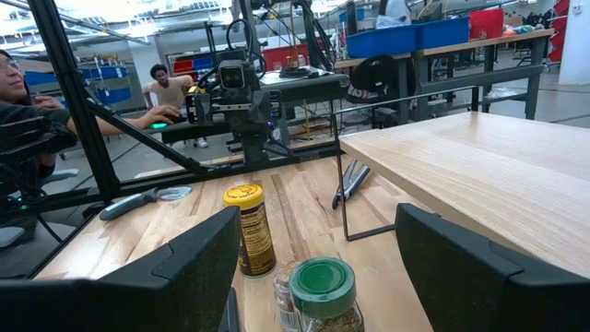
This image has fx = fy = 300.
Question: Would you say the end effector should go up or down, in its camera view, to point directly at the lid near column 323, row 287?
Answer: Down

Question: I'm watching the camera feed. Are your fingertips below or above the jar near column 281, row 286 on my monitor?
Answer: Above

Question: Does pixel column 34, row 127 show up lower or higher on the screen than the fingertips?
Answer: Higher

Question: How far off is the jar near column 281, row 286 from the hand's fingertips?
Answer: 194 mm

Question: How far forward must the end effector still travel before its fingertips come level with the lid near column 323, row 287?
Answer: 58 mm

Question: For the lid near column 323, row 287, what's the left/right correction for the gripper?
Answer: Right 8 mm

